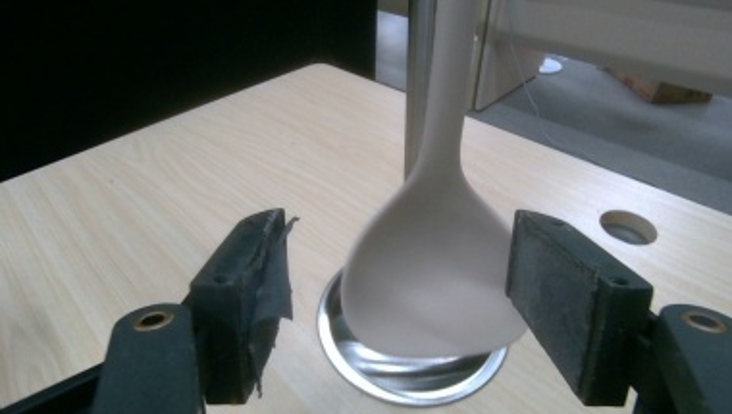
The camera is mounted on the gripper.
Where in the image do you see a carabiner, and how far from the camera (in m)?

Not found.

Give the pixel coordinates of the blurred spoon bowl.

(428, 276)

Could you tell me how far apart point (172, 199) and point (455, 309) really are in m? Leave out the unit.

0.354

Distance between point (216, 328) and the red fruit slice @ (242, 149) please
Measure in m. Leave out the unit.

Not in this picture.

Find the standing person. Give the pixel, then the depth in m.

Can't see any standing person.

What's the range from the camera to point (617, 384) in m? Leave out the unit.

0.073

